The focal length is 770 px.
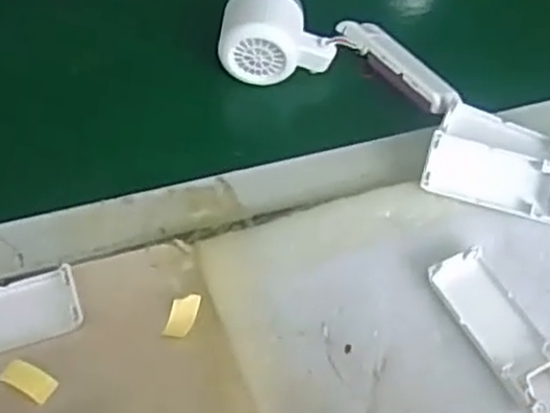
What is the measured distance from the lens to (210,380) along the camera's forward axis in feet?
1.442

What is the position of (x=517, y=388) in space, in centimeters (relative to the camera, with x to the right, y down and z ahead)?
(13.6, 10.2, 43.2)

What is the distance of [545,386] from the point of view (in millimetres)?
435

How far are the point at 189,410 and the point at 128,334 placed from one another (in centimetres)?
5.9

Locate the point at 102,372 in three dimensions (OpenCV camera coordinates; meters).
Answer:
(-0.098, 0.095, 0.440)

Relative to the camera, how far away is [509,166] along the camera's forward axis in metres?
0.505

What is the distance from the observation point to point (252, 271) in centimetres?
47.4

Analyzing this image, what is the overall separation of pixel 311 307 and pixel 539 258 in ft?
0.491

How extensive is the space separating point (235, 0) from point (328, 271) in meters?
0.219

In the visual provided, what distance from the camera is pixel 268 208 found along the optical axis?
0.507m

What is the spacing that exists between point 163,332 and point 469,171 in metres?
0.222

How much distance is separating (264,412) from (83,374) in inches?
4.12

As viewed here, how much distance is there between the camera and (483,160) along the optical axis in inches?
19.89

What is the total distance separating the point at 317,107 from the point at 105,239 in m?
0.201

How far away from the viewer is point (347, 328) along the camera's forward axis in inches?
18.05

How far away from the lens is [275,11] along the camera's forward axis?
0.562 metres

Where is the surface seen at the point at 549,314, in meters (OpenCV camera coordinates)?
(0.167, 0.066, 0.467)

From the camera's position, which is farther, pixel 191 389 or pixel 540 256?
pixel 540 256

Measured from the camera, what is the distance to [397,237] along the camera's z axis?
48.6cm
